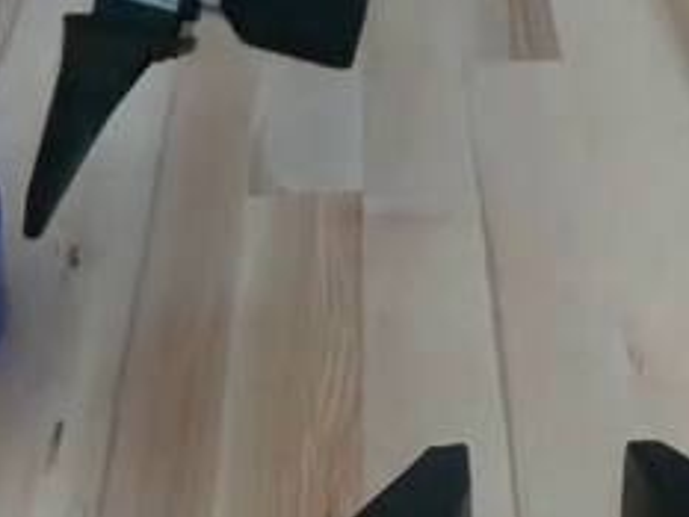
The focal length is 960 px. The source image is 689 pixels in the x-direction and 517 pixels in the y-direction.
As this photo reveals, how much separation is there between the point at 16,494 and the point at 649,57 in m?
0.32

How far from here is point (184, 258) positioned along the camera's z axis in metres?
0.36

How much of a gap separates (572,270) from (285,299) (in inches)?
4.08

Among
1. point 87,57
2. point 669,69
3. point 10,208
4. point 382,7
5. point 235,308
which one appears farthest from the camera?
point 382,7

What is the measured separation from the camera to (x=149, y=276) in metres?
0.35

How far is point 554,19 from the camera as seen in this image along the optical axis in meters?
0.45

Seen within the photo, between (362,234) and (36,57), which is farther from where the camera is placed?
(36,57)

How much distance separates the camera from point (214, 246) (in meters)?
0.36

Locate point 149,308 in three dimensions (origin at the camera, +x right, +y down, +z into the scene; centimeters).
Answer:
(-6.7, 1.8, 34.4)

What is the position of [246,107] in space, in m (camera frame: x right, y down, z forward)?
(-0.039, -0.063, 0.418)

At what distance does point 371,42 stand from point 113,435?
223 millimetres

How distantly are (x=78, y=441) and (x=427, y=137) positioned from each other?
182 mm

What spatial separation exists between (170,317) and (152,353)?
0.051ft

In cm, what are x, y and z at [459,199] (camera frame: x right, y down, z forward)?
(4.6, -2.3, 37.2)

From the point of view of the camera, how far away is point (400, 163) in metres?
0.39

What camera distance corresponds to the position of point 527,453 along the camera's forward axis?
0.956 ft

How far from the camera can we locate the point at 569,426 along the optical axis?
297 mm

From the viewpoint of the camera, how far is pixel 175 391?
318 mm

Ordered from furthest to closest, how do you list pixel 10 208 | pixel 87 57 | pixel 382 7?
pixel 382 7 → pixel 10 208 → pixel 87 57

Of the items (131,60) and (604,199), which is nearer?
(131,60)

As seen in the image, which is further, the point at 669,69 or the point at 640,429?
the point at 669,69

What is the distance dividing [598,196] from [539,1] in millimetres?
137

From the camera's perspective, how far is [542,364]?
31.5cm
